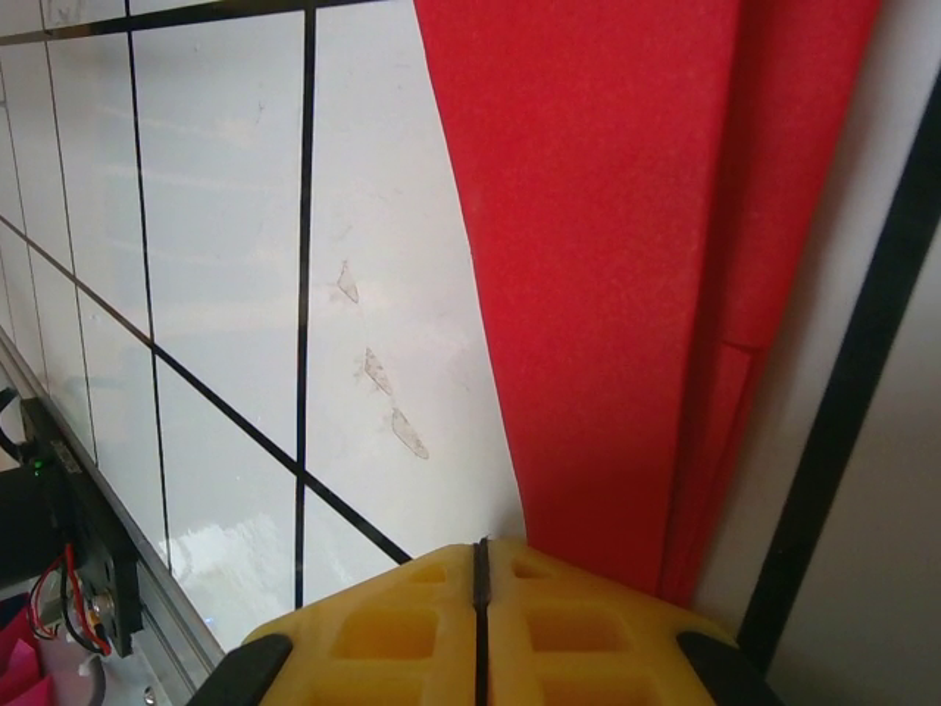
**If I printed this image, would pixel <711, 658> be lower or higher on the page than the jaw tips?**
Lower.

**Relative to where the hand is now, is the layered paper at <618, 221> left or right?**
Right.

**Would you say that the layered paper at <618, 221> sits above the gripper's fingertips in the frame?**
Yes.

